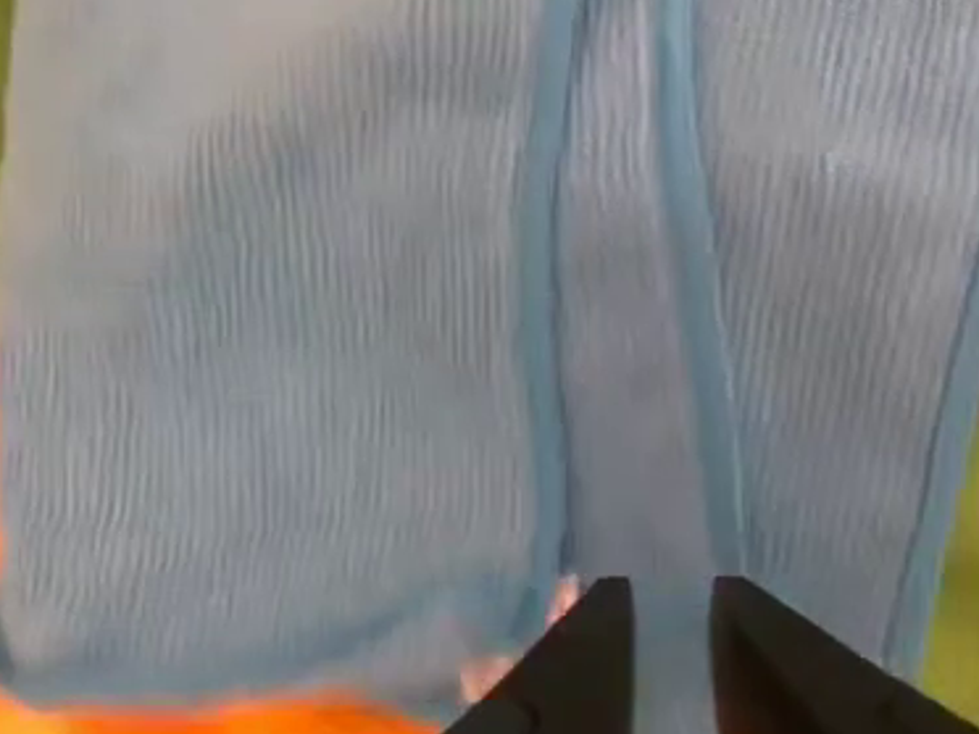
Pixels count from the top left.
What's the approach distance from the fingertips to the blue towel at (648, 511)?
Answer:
1.6 centimetres.
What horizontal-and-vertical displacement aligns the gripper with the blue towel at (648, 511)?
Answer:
Left 0.3 centimetres, up 0.7 centimetres.
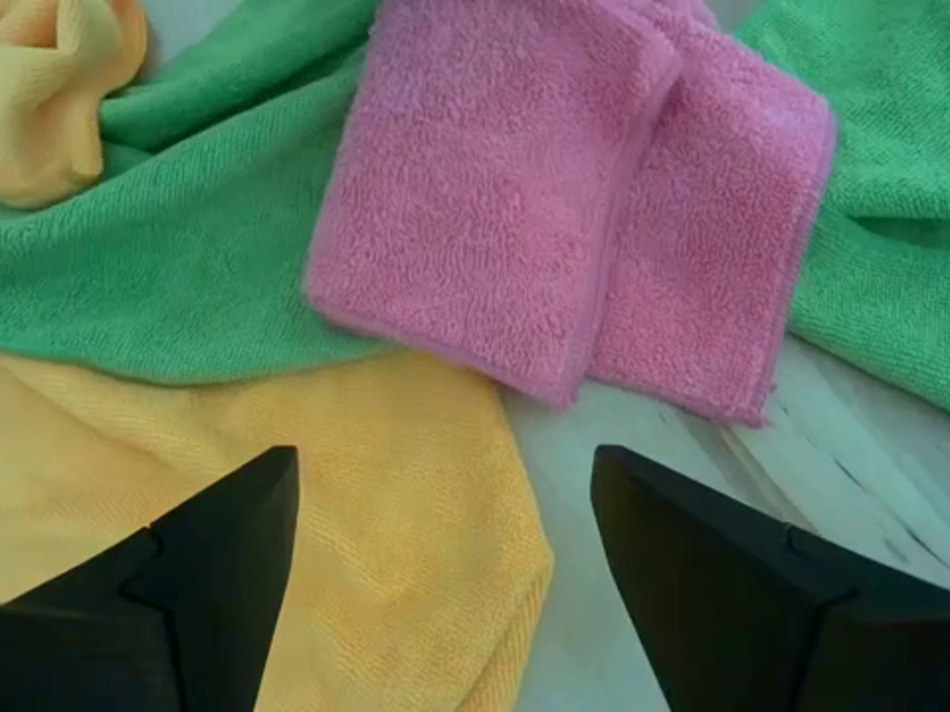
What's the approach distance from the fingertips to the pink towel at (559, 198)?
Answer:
15.6 centimetres.
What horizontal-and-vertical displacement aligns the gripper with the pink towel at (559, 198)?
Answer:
Right 5.3 centimetres, up 2.7 centimetres.
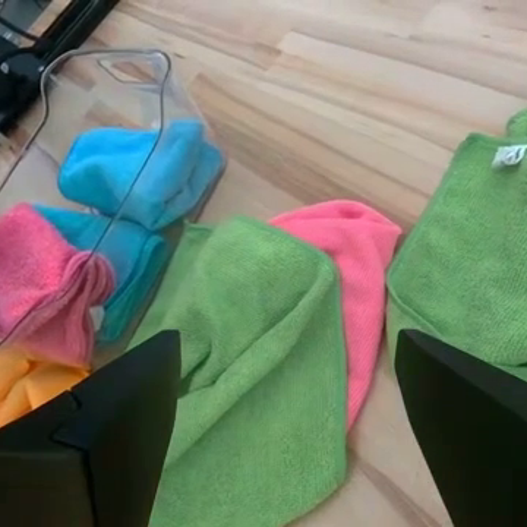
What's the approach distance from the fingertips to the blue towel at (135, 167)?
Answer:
30.5 centimetres.
